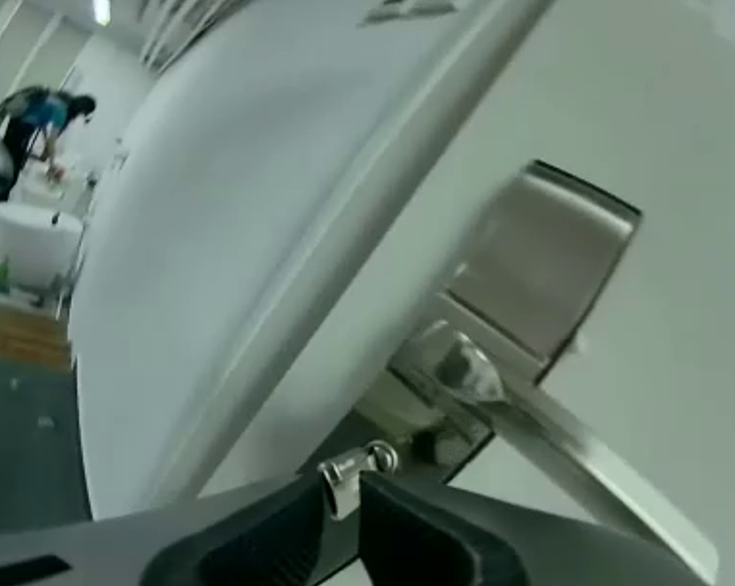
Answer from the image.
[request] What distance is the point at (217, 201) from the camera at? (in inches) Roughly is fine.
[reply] 19 inches.
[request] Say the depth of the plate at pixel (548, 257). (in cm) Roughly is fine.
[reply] The plate at pixel (548, 257) sits about 16 centimeters away.
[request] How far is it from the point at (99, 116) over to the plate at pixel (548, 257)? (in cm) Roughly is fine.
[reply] Straight line: 454 centimeters.
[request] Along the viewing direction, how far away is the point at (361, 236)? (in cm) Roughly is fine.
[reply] 26 centimeters.
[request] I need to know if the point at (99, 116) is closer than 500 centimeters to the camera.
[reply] Yep
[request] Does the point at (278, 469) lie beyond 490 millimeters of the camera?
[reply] Nope
